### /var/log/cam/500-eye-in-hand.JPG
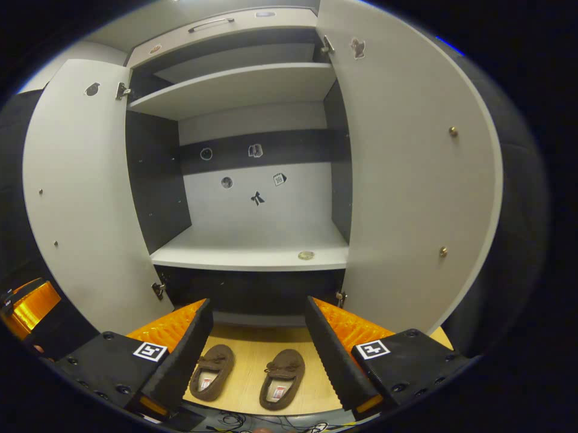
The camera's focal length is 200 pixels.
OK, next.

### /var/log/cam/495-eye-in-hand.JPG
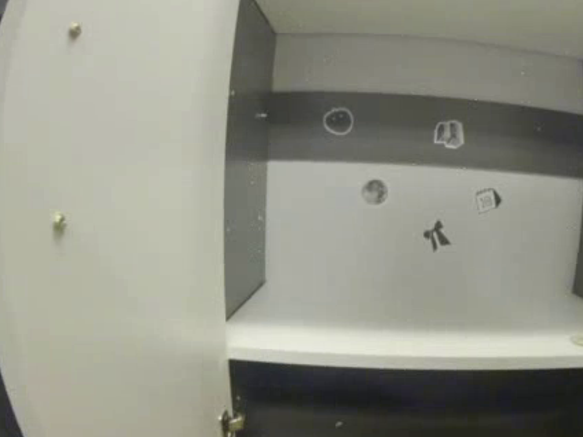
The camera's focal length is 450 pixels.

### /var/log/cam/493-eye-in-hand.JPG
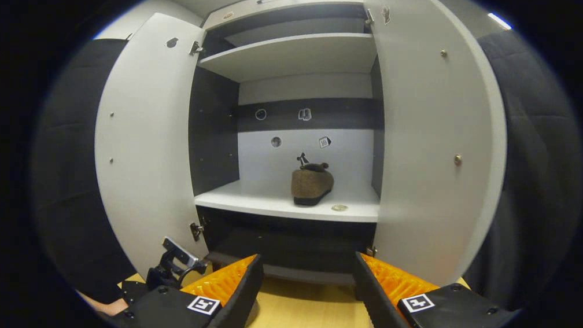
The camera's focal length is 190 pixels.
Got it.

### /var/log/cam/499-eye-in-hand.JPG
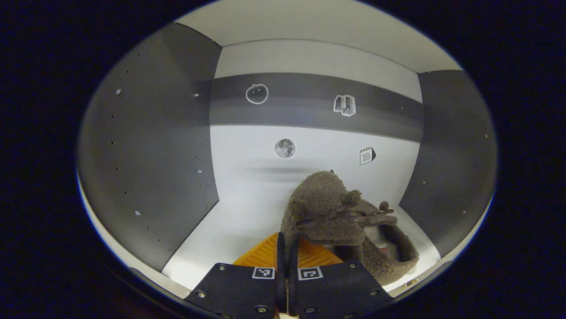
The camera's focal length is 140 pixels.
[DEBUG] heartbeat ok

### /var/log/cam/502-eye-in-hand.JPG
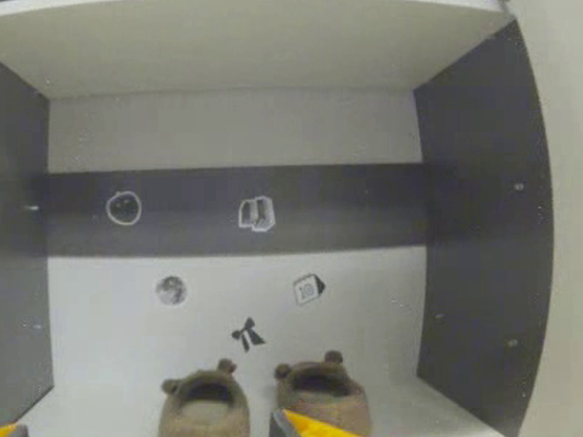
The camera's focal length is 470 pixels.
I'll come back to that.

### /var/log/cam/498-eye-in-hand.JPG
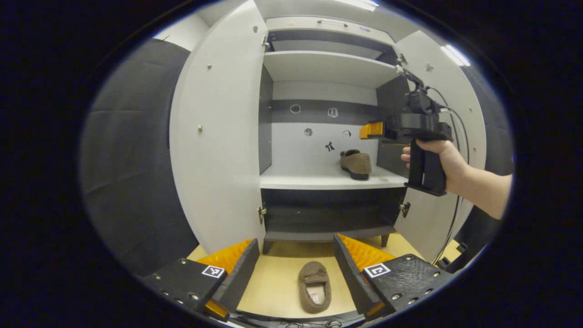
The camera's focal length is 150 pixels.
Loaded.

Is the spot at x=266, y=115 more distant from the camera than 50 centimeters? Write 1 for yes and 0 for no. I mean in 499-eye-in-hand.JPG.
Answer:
0
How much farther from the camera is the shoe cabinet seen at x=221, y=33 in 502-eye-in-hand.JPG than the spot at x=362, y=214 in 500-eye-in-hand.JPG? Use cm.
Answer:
6.2
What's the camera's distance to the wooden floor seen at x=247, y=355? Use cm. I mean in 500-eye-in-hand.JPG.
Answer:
38.7
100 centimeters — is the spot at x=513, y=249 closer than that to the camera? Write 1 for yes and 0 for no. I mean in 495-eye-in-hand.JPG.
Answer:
1
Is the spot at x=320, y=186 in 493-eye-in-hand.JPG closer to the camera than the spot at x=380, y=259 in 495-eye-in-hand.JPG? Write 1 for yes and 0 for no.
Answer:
1
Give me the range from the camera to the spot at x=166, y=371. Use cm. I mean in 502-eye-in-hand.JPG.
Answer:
53.0
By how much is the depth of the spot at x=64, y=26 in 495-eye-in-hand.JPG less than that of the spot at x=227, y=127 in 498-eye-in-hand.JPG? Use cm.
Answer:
4.5
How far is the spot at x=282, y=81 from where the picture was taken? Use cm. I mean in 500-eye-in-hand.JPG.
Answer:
32.0
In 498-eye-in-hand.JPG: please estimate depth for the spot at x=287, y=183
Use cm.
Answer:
38.2
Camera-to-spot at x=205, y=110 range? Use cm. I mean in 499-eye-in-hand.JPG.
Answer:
20.8
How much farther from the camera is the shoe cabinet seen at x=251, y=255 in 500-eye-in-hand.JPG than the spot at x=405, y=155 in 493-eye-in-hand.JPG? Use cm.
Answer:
18.5
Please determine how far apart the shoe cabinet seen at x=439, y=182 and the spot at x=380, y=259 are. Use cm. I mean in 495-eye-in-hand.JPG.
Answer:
16.1
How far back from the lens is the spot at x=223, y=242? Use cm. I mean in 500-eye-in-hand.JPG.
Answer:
48.4
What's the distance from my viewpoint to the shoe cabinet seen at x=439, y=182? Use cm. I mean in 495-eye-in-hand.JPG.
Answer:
61.9
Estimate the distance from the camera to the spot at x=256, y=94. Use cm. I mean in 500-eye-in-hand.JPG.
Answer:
39.1
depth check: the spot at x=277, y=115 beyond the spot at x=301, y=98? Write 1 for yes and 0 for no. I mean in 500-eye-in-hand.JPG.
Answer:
1
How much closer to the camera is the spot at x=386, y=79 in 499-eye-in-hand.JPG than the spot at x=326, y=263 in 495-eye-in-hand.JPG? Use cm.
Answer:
48.3
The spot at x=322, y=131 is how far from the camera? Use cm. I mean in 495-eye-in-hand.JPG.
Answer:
63.0
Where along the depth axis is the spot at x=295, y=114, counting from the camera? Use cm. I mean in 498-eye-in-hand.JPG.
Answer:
58.8
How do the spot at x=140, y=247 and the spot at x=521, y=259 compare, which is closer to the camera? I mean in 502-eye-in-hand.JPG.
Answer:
spot at x=521, y=259
